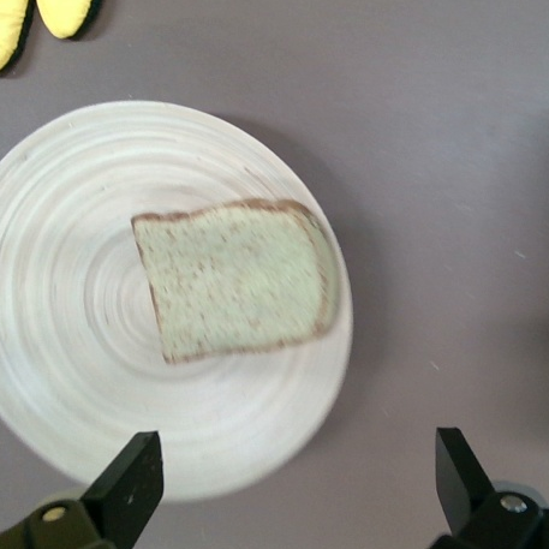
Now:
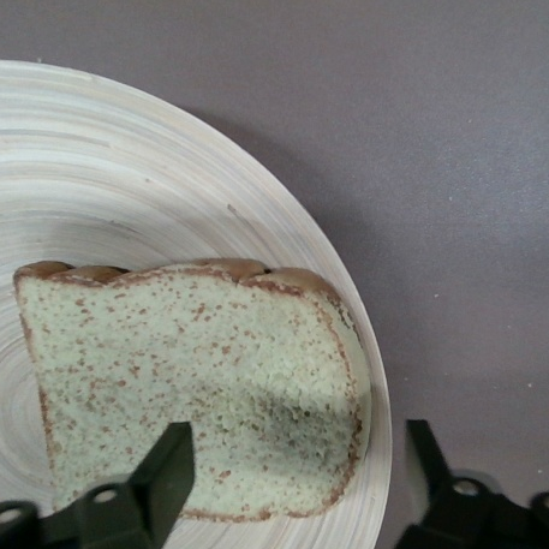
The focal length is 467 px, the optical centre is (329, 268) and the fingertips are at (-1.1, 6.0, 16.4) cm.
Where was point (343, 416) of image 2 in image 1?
[316, 276]
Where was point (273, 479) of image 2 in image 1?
[283, 322]
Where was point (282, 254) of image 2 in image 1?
[277, 192]
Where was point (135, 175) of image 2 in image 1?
[191, 156]
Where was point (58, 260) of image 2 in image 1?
[152, 211]
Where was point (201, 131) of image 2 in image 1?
[225, 127]
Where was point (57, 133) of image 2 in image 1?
[148, 137]
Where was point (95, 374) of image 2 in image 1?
[180, 272]
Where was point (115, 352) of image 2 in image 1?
[190, 258]
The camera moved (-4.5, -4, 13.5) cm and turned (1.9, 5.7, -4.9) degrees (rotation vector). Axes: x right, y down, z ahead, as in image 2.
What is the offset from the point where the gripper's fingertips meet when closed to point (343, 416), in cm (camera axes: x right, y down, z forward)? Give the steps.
Same point in image 1: (316, 276)
Lens distortion: small
Without the rotation = (316, 276) rotated by (-1.9, -5.7, 4.9) degrees = (268, 288)
Disparity in y = 288 − 416 = -128 px
Pixels from centre = 288 − 268 = 20 px
Depth = (focal length × move down − pixels from centre × move ahead) ÷ disparity = (467 × (-4) − 20 × 13.5) ÷ (-128) = (-1868 − 270) ÷ (-128) = -2138 ÷ (-128) = 16.7 cm
Right of the camera = (x − centre x) × depth ÷ focal length = (343 − 329) × 16.7 ÷ 467 = 0.5 cm
Down from the camera = (y − centre y) × depth ÷ focal length = (416 − 268) × 16.7 ÷ 467 = 5.3 cm
Offset = (right, down, depth) − fingertips = (0.5, 5.3, 16.7) − (-1.1, 6.0, 16.4) = (1.6, -0.7, 0.3) cm
If I closed now, would that point be between the fingertips? yes
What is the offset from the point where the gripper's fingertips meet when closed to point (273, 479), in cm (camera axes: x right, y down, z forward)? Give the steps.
Same point in image 1: (283, 322)
Lens distortion: small
Without the rotation = (283, 322) rotated by (-1.9, -5.7, 4.9) degrees = (230, 332)
Disparity in y = 332 − 479 = -147 px
Pixels from centre = 332 − 268 = 64 px
Depth = (focal length × move down − pixels from centre × move ahead) ÷ disparity = (467 × (-4) − 64 × 13.5) ÷ (-147) = (-1868 − 864) ÷ (-147) = -2732 ÷ (-147) = 18.6 cm
Right of the camera = (x − centre x) × depth ÷ focal length = (273 − 329) × 18.6 ÷ 467 = -2.2 cm
Down from the camera = (y − centre y) × depth ÷ focal length = (479 − 268) × 18.6 ÷ 467 = 8.4 cm
Offset = (right, down, depth) − fingertips = (-2.2, 8.4, 18.6) − (-1.1, 6.0, 16.4) = (-1.1, 2.4, 2.2) cm
If I closed now, would that point be between the fingertips? no
